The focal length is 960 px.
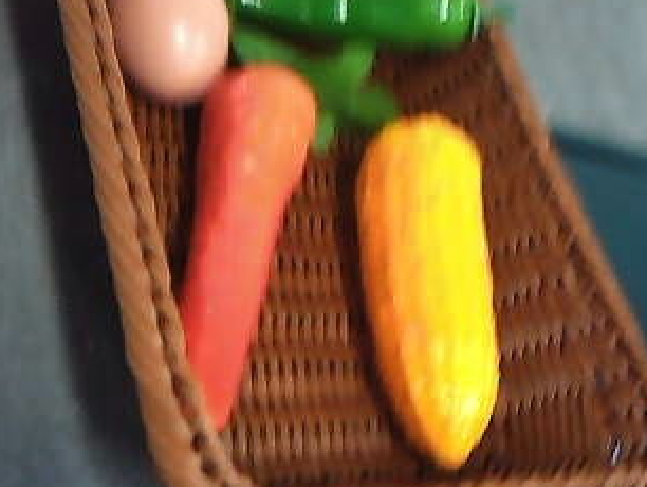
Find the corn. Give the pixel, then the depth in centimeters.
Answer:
(428, 284), 32.5 centimeters

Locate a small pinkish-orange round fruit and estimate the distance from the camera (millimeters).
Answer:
[172,17], 342 millimeters

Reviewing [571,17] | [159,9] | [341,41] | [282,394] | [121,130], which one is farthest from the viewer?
[571,17]

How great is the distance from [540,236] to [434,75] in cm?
9.6

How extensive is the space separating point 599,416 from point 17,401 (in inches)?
7.81

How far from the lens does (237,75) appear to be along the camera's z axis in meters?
0.342

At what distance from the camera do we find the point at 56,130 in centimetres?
35.2

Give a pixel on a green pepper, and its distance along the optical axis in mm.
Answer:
(341,1), 406 mm

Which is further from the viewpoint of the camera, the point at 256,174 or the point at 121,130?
the point at 256,174

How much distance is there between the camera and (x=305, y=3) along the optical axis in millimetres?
403

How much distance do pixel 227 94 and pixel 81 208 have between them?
64 millimetres

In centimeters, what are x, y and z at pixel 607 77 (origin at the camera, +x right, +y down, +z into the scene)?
(17.3, -10.1, 59.2)

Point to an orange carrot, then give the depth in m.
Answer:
(237, 229), 0.311 m

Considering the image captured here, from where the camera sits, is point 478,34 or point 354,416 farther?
point 478,34

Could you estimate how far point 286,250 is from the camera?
35.7 centimetres

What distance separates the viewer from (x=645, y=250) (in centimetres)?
50.4

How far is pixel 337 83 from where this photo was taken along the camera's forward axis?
1.249 feet

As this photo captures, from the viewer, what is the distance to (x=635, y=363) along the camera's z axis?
1.120ft

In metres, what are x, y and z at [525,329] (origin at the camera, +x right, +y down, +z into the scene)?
(0.078, 0.033, 0.367)

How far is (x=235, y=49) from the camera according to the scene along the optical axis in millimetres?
358
